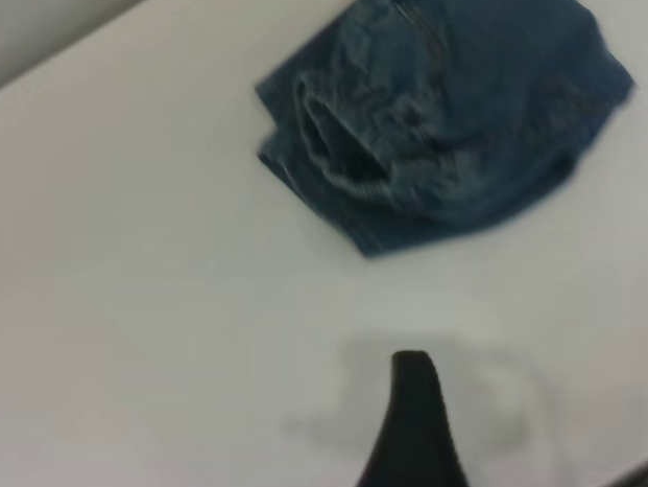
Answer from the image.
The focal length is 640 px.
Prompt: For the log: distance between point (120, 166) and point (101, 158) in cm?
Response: 1.8

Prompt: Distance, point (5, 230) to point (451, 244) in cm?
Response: 37.4

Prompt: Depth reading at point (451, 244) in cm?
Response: 52.5

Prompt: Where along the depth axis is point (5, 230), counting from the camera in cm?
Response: 54.6

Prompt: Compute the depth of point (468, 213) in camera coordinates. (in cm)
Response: 49.4

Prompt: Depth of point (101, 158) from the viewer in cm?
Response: 55.8

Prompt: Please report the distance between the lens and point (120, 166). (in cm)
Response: 55.6

